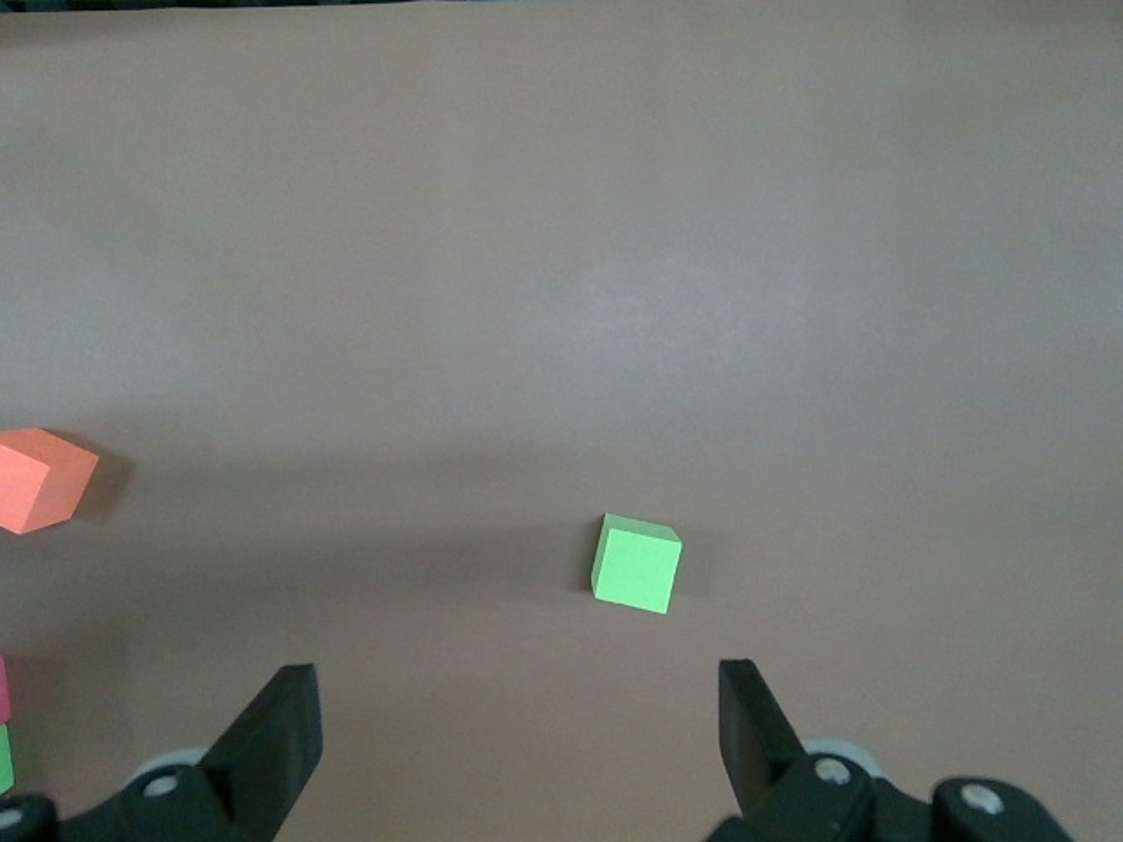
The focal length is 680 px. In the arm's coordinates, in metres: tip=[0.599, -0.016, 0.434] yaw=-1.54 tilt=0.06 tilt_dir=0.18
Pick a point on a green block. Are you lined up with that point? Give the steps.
Green block: at (637, 551)
Going straight down, the gripper lands at: (553, 465)
Gap right in the image: about 0.068 m
Gap up in the image: about -0.063 m
Image right, in the arm's axes = (cos(yaw), sin(yaw)) = (cos(-1.54), sin(-1.54)) = (0.031, -1.000)
Image up, in the arm's axes = (-sin(yaw), cos(yaw)) = (1.000, 0.031)
Move = gap right * image right + gap up * image up = 0.068 * (0.031, -1.000) + (-0.063) * (1.000, 0.031) = (-0.061, -0.070) m
Goal = tip + move = (0.599, -0.016) + (-0.061, -0.070) = (0.538, -0.086) m
Distance to move = sqrt((-0.061)^2 + (-0.070)^2) = 0.093 m
Lined up (within 0.02 m)? 0.093 >= 0.02, so no
